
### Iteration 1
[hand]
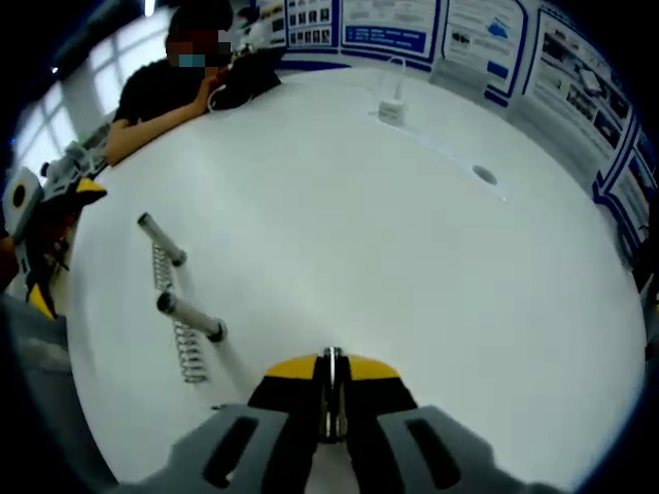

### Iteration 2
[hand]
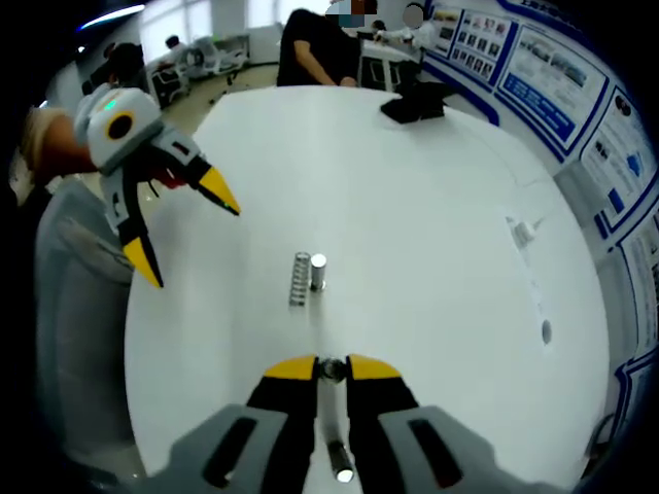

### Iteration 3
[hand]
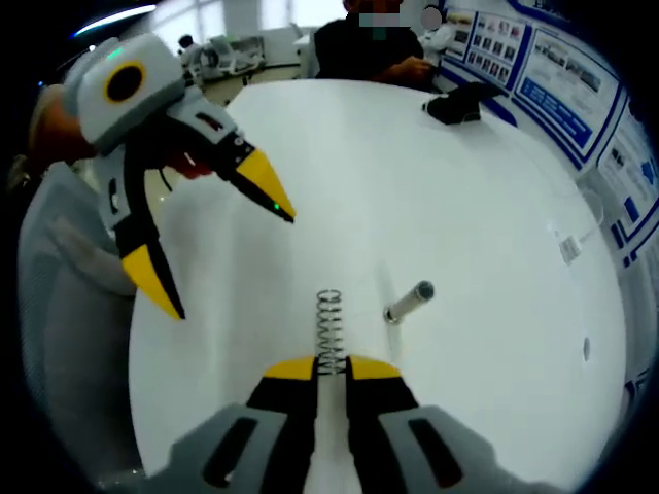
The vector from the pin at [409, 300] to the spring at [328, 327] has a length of 6.4 centimetres.
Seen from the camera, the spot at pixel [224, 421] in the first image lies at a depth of 4.7 centimetres.
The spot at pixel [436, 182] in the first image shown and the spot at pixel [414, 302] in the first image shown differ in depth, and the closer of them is the spot at pixel [414, 302] in the first image shown.
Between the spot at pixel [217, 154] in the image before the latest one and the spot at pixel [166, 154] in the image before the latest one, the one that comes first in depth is the spot at pixel [166, 154] in the image before the latest one.
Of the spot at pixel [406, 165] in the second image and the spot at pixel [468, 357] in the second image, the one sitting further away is the spot at pixel [406, 165] in the second image.
